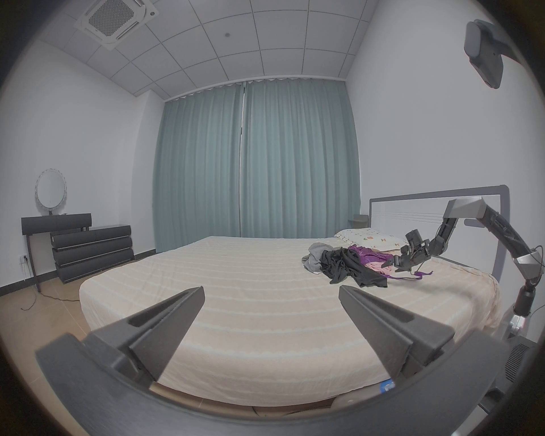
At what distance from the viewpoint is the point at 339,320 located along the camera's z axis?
14.34 inches

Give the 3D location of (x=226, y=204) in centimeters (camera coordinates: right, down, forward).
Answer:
(-63.0, -18.5, 199.9)

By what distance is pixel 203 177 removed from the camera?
6.596ft

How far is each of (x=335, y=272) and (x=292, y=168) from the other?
61.90 inches

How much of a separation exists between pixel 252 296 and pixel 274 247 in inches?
28.92

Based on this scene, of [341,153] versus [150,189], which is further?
[150,189]

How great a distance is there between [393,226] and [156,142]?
12.009 feet

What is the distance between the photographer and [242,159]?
195.1 cm

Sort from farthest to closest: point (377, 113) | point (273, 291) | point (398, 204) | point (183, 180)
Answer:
1. point (183, 180)
2. point (377, 113)
3. point (398, 204)
4. point (273, 291)

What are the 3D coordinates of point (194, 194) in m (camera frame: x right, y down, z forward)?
(-1.164, -0.357, 2.040)

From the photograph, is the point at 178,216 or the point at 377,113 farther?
the point at 178,216

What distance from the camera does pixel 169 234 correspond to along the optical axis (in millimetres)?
2142

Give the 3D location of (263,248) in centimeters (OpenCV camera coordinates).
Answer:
(-7.4, 25.9, 122.0)

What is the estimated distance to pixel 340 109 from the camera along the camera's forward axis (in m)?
1.791

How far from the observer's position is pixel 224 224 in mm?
2019

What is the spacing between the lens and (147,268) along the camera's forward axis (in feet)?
2.150

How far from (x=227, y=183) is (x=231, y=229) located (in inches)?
25.20

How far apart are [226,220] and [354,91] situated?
269.2 centimetres

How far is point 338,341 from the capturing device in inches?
11.17

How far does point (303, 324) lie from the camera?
14.22 inches

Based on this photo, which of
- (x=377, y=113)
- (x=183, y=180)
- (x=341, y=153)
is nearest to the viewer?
(x=377, y=113)

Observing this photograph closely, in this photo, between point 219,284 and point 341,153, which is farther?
point 341,153

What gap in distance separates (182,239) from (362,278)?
239.3 cm
